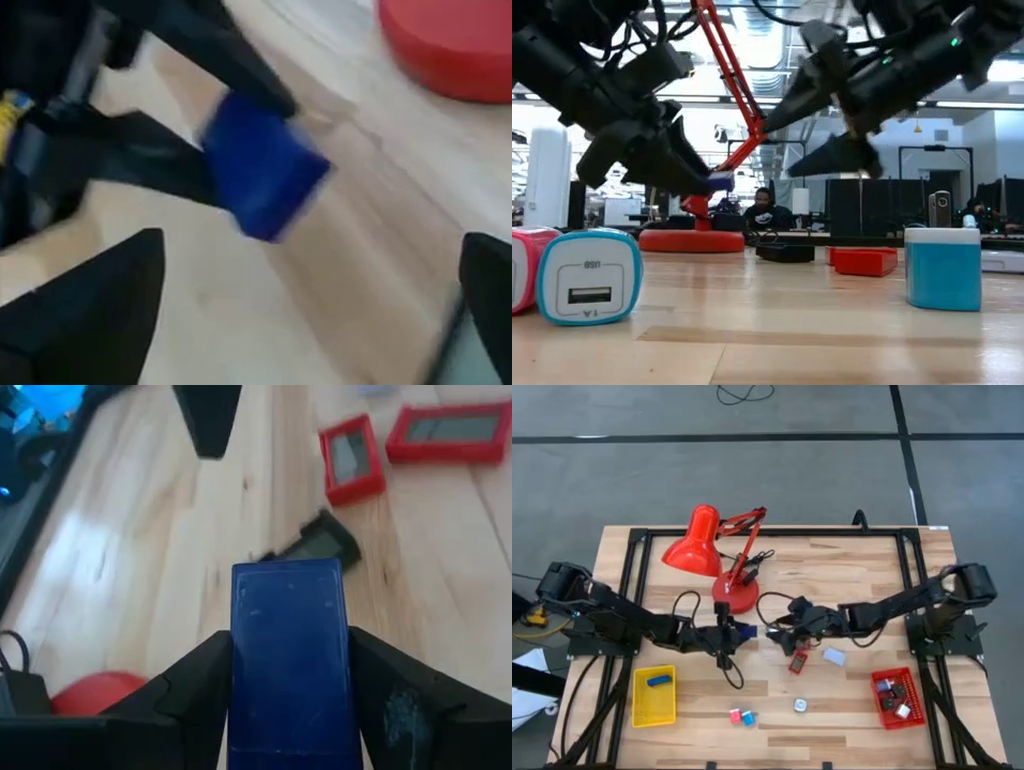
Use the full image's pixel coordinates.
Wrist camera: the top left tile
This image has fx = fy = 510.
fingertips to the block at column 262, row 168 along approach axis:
2.2 in
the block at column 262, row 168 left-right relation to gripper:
left
